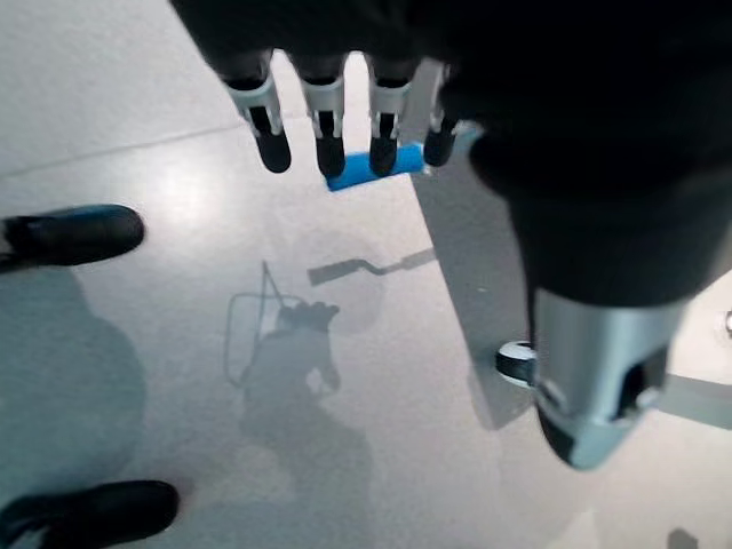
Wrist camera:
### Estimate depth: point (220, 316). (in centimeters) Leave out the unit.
50.3

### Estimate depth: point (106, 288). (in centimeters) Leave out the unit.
46.2

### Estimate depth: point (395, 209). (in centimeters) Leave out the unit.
60.0

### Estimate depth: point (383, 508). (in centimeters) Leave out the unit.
56.7

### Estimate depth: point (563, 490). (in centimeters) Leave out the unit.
67.3

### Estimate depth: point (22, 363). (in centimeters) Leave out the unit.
43.0

